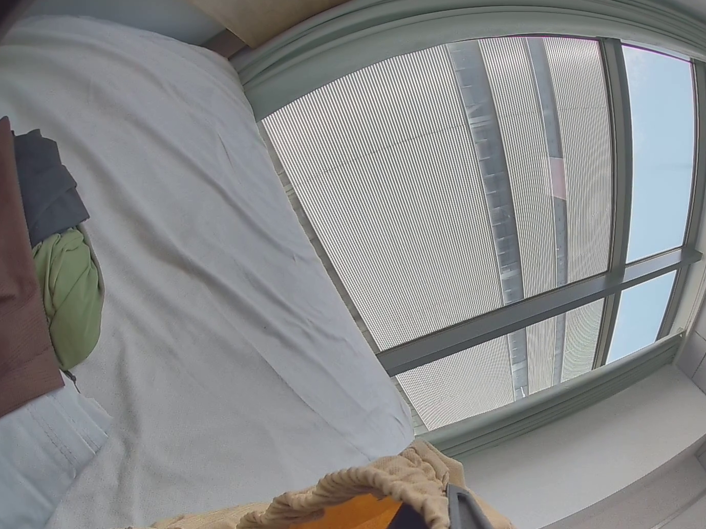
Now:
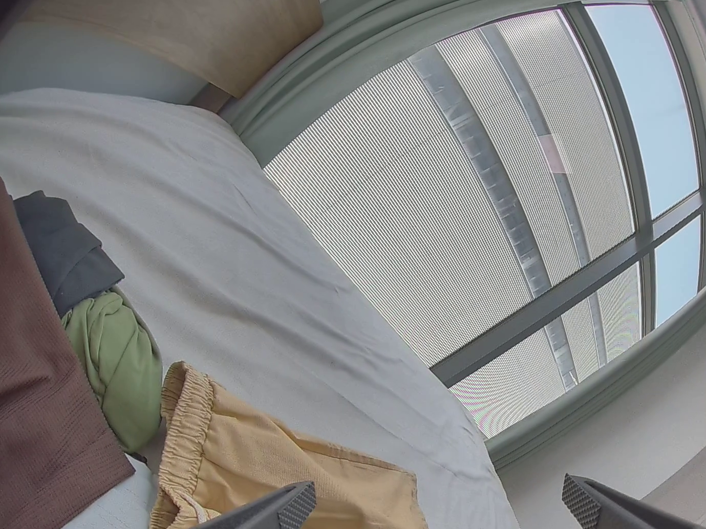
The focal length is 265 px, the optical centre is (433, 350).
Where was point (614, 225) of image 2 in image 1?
[591, 259]
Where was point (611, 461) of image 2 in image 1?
[537, 478]
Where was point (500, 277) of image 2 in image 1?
[477, 280]
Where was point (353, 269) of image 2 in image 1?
[327, 238]
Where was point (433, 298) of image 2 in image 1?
[400, 284]
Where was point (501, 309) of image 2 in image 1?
[465, 311]
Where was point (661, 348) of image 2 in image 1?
[608, 383]
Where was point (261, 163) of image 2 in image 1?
[257, 116]
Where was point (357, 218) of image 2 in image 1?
[342, 189]
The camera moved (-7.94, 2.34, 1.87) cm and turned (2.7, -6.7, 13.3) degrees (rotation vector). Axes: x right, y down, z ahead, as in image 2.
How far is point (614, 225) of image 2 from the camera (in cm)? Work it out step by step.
Match in image 1: (591, 259)
Lens distortion: too large to triangulate
Depth ≈ 135.8 cm
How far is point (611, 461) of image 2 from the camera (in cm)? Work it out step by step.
Match in image 1: (537, 478)
Lens distortion: too large to triangulate
Depth ≈ 168.8 cm
